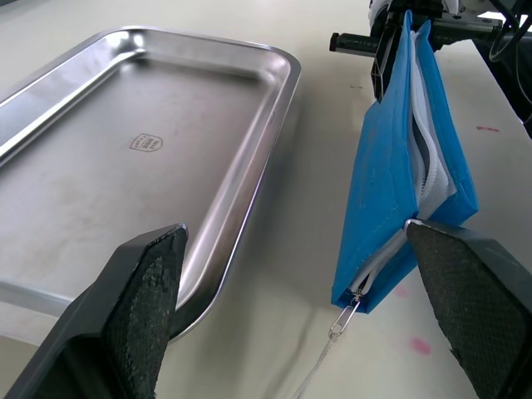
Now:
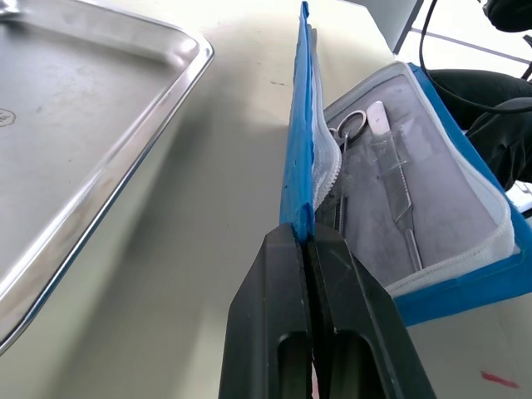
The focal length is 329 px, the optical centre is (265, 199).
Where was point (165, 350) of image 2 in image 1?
[298, 311]
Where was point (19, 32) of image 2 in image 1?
[144, 67]
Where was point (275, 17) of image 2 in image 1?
[346, 15]
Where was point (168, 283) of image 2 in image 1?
[292, 263]
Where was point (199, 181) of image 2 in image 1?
[302, 183]
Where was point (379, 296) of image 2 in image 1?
on the gripper
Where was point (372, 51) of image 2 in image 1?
hidden
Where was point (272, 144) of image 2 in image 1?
[357, 146]
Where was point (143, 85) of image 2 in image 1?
[244, 102]
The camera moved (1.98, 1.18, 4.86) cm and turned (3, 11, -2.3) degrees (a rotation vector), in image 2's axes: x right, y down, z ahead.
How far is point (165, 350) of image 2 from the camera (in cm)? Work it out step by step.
Match in image 1: (298, 311)
Lens distortion: small
With the camera's turn undone = (298, 311) rotated by (-3, -11, 2.3) degrees = (230, 331)
Disparity in x = 230 - 165 = 65 px
Pixels from centre = 230 - 265 = -35 px
Depth = (focal length * move right - pixels from centre * move ahead) / disparity = (329 * 1.98 - (-35) * 4.86) / 65 = (651.42 - (-170.1)) / 65 = 821.52 / 65 = 12.6 cm
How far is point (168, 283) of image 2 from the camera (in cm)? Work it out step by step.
Match in image 1: (292, 263)
Lens distortion: small
With the camera's turn undone = (292, 263) rotated by (-3, -11, 2.3) degrees = (226, 281)
Disparity in x = 226 - 168 = 58 px
Pixels from centre = 226 - 265 = -39 px
Depth = (focal length * move right - pixels from centre * move ahead) / disparity = (329 * 1.98 - (-39) * 4.86) / 58 = (651.42 - (-189.54)) / 58 = 840.96 / 58 = 14.5 cm
